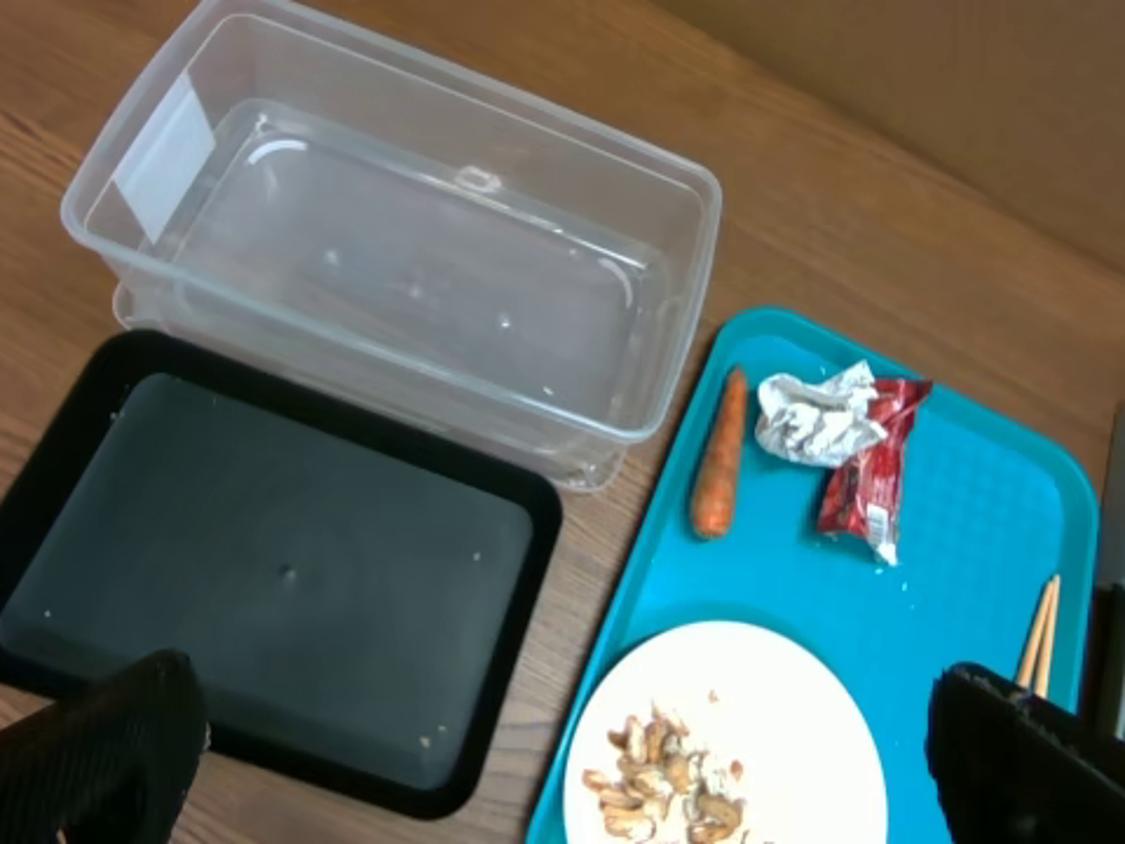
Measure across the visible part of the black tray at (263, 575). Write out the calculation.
True size ≈ 27.4 cm
Edges: (12, 487), (516, 651)
Apparent size = √((516 - 12)² + (651 - 487)²) = 530 px
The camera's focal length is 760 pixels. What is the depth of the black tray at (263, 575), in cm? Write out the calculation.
Distance from the camera = focal length · true size / apparent size = 760 · 27.4 / 530 = 39.3 cm
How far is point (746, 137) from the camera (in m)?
0.611
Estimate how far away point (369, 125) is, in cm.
50.2
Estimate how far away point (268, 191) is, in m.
0.497
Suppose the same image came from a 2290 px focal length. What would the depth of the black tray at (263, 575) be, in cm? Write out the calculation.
Distance from the camera = focal length · true size / apparent size = 2290 · 27.4 / 530 = 118.4 cm
